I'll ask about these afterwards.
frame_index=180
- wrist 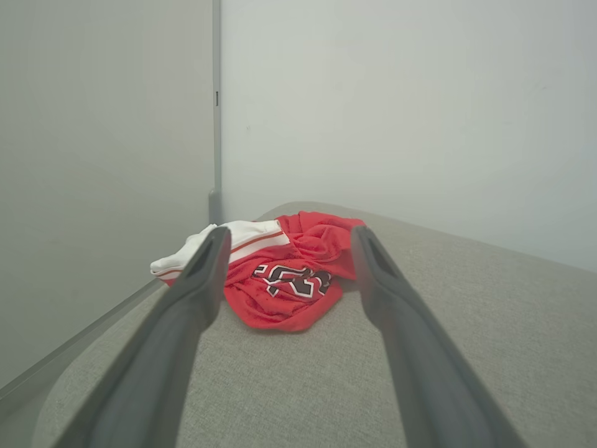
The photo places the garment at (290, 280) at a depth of 12.0 in.
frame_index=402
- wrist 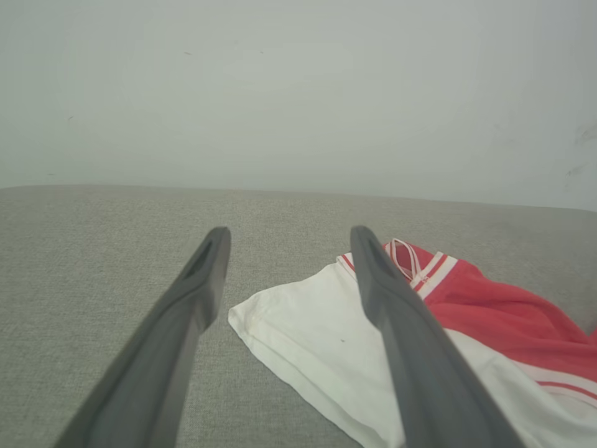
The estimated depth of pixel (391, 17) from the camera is 18.8 in.
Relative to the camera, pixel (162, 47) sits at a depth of 18.3 in.
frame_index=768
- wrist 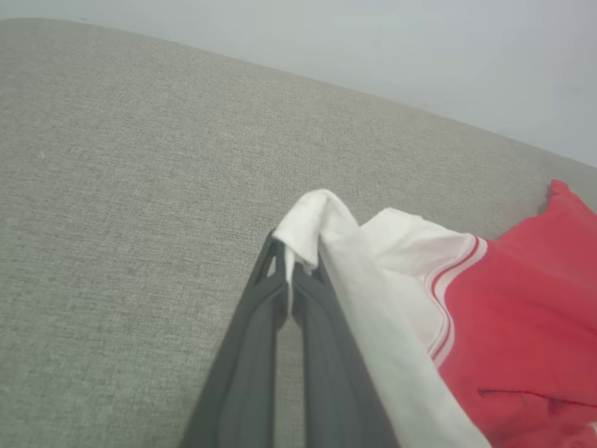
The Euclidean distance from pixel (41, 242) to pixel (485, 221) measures 12.6 in.
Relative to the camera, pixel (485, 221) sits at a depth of 10.4 in.
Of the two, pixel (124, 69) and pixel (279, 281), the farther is pixel (124, 69).
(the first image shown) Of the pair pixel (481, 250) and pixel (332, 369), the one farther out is pixel (481, 250).
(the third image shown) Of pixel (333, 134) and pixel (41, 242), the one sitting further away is pixel (333, 134).
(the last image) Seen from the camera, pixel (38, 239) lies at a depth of 6.3 in.
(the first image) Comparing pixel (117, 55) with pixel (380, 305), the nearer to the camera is pixel (380, 305).
